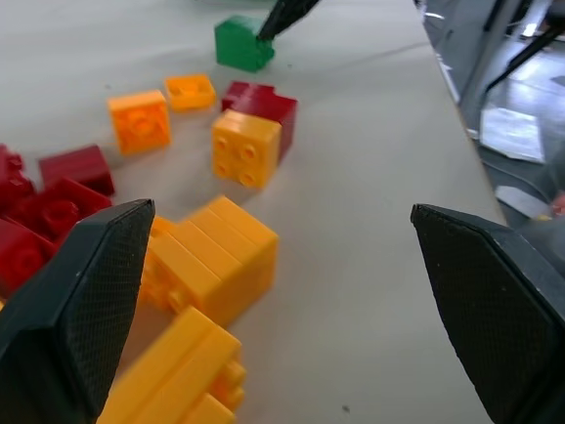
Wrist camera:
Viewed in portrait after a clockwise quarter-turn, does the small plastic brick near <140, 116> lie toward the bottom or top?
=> top
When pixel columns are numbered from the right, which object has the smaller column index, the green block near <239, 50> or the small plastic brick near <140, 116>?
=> the green block
